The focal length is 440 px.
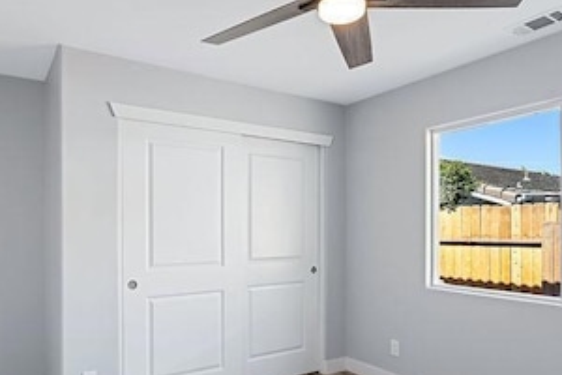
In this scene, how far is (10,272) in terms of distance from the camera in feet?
10.4

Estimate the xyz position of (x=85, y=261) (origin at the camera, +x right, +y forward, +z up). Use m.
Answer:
(-1.27, 2.74, -0.49)

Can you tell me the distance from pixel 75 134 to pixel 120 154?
310 mm

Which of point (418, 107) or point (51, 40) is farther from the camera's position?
point (418, 107)

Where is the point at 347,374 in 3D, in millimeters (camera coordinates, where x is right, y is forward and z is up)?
(601, 3857, -1731)

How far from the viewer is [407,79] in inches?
142

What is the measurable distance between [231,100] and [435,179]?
1.72 m

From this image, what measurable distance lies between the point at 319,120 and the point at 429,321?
1.96 m

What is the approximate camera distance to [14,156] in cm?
328

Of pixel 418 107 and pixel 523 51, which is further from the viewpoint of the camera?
pixel 418 107

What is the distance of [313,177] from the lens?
4.05 meters

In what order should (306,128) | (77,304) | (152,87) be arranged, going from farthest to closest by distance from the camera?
(306,128)
(152,87)
(77,304)

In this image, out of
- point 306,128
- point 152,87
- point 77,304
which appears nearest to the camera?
point 77,304

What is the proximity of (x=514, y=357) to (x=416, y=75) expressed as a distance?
2117mm

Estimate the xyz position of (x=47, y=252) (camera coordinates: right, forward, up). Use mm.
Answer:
(-1769, 3193, -504)

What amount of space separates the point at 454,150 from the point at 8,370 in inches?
148

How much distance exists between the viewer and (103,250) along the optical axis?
2.82 metres

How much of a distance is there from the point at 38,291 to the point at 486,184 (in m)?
3.46

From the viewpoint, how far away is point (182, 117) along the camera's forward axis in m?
3.25

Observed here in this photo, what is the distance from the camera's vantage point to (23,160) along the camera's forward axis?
3314 millimetres

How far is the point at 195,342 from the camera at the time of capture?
320cm

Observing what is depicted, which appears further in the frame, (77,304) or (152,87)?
(152,87)

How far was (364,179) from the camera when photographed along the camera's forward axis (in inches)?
159
